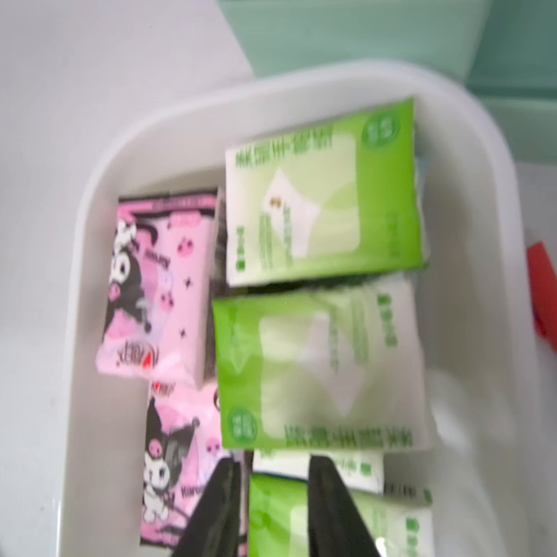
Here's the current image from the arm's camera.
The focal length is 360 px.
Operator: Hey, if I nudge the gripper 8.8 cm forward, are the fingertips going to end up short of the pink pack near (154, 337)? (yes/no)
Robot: no
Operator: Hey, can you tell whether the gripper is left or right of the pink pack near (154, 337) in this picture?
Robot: right
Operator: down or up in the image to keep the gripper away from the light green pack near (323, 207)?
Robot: down
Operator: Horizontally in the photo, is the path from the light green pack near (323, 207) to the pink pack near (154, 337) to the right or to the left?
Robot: left
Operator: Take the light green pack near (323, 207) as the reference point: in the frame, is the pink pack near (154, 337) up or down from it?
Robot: down
